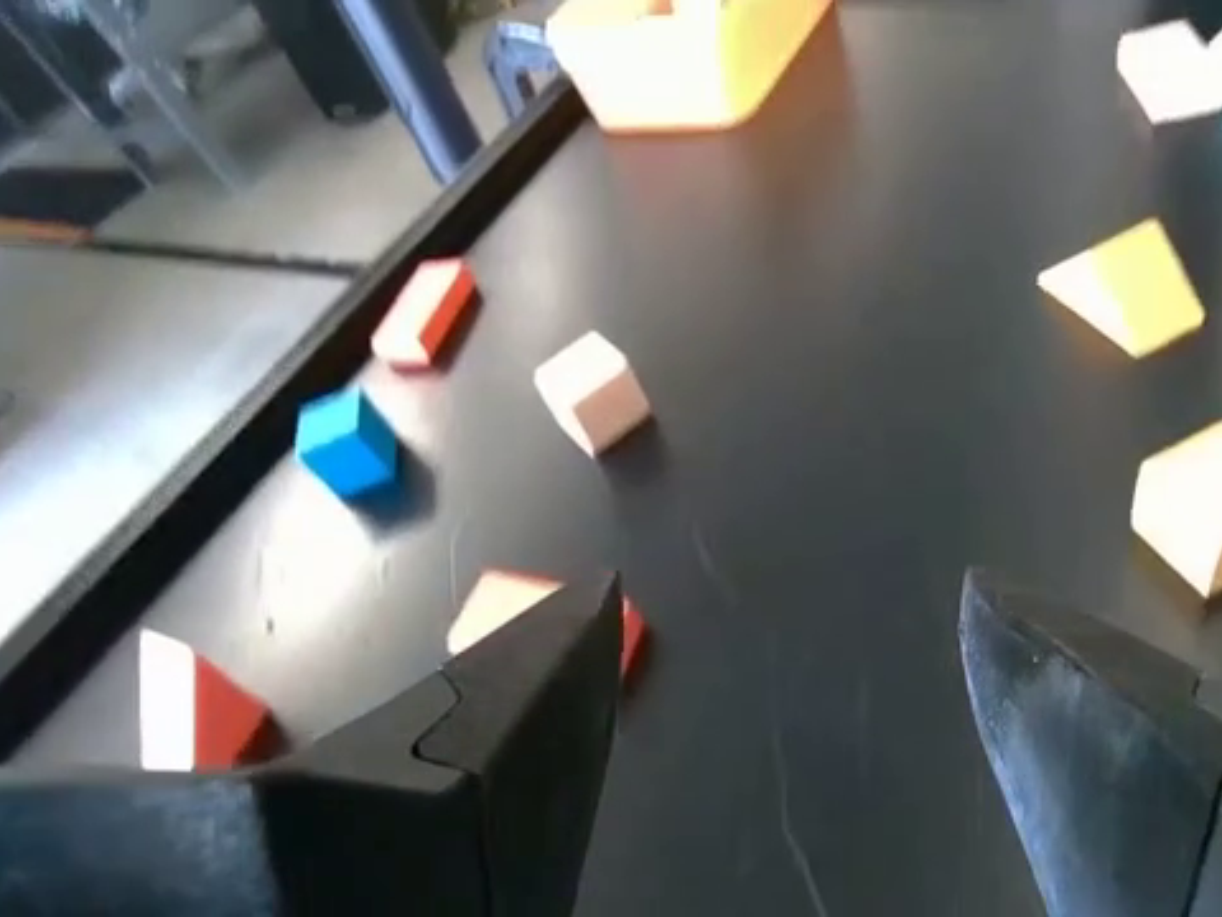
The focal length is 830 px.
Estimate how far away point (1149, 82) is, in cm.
38.6
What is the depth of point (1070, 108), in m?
0.40
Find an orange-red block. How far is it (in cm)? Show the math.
Location: (406, 342)
Endpoints: (391, 366), (459, 261)
Apparent size = √((459 − 391)² + (366 − 261)²) = 125 px
True size ≈ 6.7 cm
Depth = focal length × true size / apparent size = 830 × 6.7 / 125 = 44.5 cm
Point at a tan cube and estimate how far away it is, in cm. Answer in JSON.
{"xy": [1220, 497], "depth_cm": 22.0}
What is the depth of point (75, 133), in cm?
323.8
